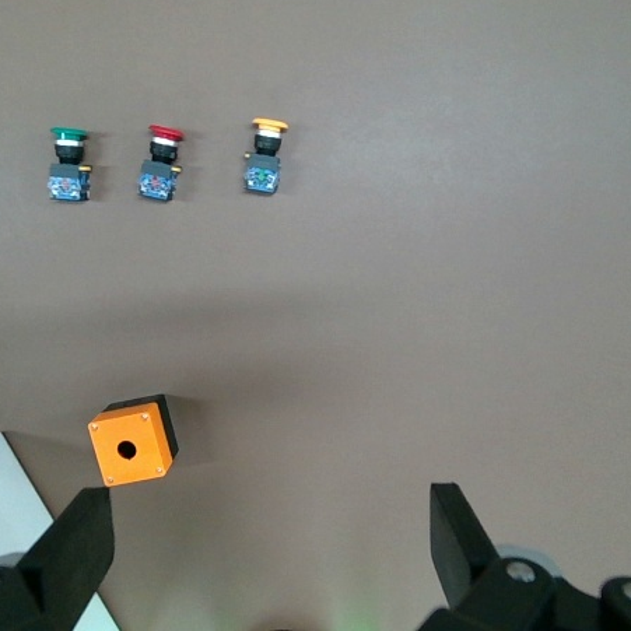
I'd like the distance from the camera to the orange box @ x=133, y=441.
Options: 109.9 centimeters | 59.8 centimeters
59.8 centimeters
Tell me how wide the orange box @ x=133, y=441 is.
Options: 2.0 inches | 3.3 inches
3.3 inches
